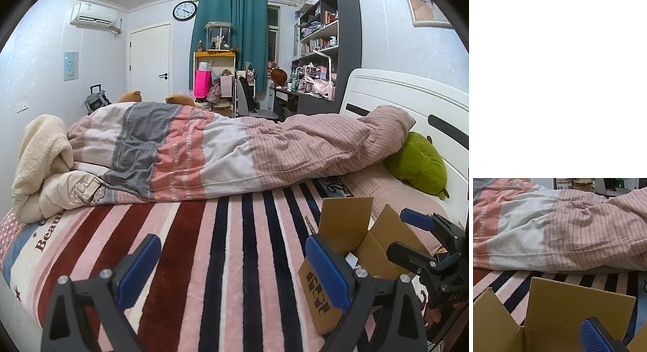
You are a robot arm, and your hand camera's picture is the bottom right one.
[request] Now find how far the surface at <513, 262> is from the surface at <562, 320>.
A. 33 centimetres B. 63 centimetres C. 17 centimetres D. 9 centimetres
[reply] A
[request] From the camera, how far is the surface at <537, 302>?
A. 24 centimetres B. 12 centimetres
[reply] A
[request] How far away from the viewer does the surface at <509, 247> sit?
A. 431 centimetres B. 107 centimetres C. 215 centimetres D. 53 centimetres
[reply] D
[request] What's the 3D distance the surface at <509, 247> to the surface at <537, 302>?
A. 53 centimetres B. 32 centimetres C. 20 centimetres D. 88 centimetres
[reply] B
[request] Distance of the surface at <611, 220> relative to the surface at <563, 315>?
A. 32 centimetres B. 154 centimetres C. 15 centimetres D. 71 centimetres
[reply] A
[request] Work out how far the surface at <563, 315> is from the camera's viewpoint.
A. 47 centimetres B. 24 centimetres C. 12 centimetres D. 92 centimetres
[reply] B
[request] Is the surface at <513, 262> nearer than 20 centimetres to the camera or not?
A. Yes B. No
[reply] B
